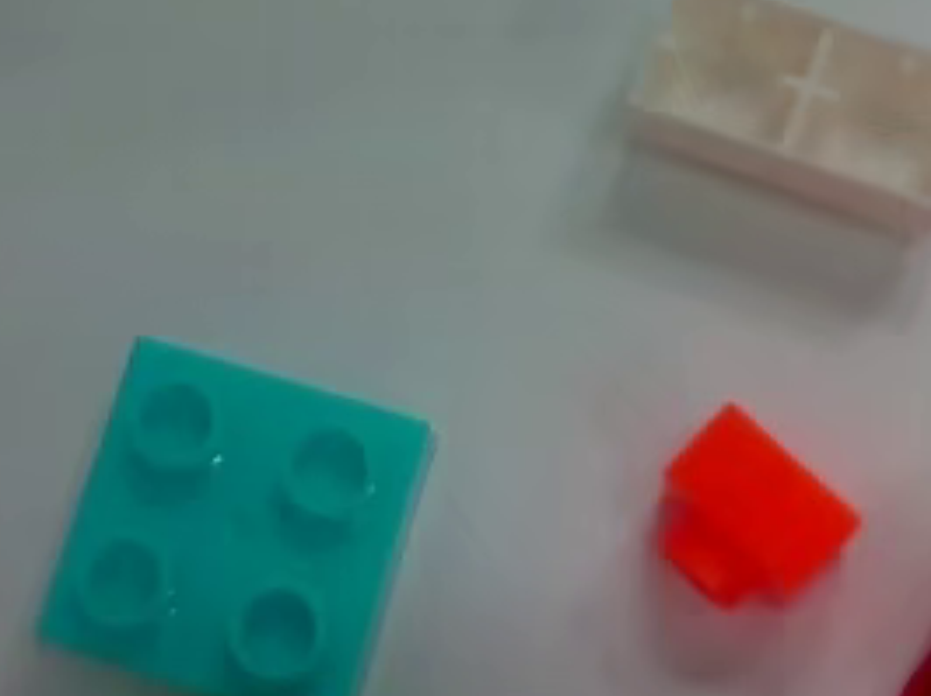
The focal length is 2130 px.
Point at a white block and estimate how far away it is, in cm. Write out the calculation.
Position in the image: (757, 89)
Edge pixels: (777, 188), (831, 21)
Apparent size = √((831 − 777)² + (188 − 21)²) = 176 px
Real size ≈ 1.7 cm
Distance from the camera = focal length × real size / apparent size = 2130 × 1.7 / 176 = 20.6 cm
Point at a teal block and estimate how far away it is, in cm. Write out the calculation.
Position in the image: (243, 512)
Edge pixels: (188, 689), (290, 384)
Apparent size = √((290 − 188)² + (689 − 384)²) = 322 px
Real size ≈ 3.0 cm
Distance from the camera = focal length × real size / apparent size = 2130 × 3.0 / 322 = 19.8 cm
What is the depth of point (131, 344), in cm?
21.9
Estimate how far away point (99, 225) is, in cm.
22.4
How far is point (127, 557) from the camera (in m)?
0.203
